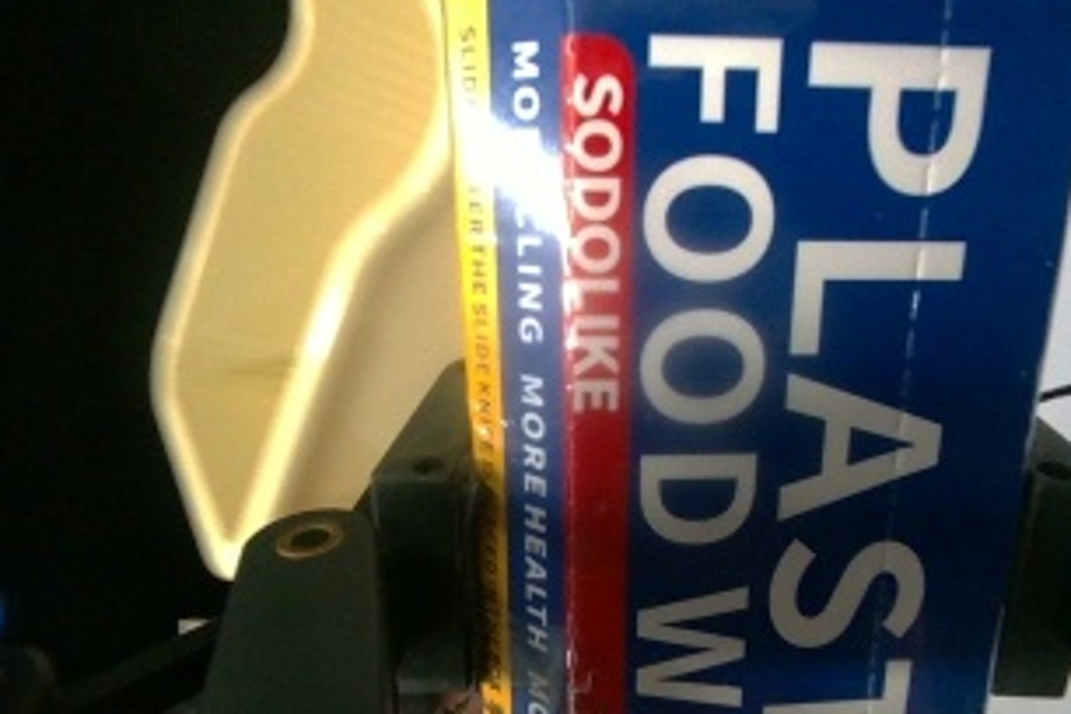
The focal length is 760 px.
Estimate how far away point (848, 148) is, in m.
0.063
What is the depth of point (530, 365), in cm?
6.8
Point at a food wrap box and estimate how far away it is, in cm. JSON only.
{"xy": [768, 131], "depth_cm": 6.2}
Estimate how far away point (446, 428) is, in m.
0.081
